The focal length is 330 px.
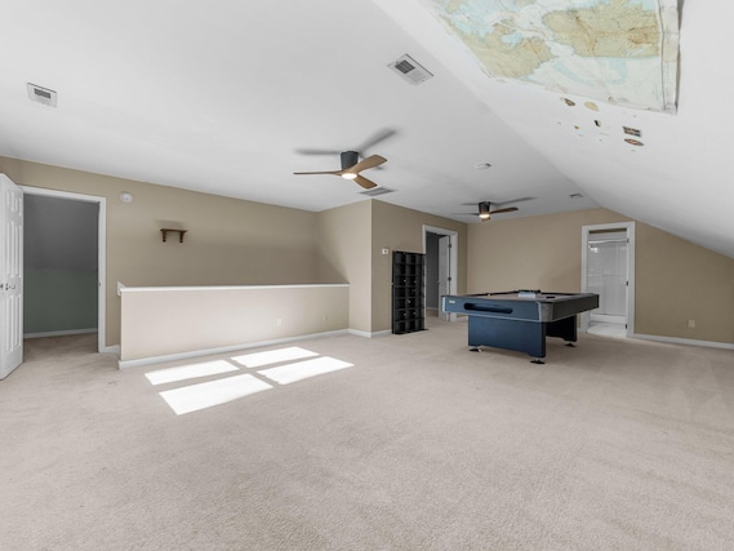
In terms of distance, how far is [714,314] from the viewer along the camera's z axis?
5.39m

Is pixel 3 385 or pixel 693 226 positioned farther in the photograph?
pixel 693 226

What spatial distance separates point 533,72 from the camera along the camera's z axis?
169cm

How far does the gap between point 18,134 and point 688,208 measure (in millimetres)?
6551

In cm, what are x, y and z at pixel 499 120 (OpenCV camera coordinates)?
(114, -134, 292)

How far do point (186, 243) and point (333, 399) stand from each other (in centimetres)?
381

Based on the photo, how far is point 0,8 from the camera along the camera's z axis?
5.42 ft

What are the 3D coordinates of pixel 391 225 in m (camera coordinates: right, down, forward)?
(0.45, -0.95, 6.30)

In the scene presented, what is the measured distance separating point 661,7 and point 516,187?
4.37 m

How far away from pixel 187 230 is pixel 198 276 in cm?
76

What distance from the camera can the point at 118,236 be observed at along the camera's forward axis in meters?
4.57

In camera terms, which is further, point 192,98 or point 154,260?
point 154,260

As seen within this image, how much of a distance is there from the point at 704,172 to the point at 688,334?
4.94 meters

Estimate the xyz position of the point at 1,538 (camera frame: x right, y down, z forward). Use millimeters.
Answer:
(-1475, 1062, 1276)

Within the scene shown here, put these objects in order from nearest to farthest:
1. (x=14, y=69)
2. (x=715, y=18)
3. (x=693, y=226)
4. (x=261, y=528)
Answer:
(x=715, y=18) → (x=261, y=528) → (x=14, y=69) → (x=693, y=226)

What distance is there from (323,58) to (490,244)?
22.1ft

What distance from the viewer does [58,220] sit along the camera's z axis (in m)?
5.24

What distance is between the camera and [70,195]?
422 cm

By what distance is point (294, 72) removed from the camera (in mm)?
2232

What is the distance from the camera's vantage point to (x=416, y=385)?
10.8 ft

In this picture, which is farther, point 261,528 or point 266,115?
point 266,115

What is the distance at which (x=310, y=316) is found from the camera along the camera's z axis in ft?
18.5

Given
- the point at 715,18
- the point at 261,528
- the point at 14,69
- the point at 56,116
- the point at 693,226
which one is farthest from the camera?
the point at 693,226
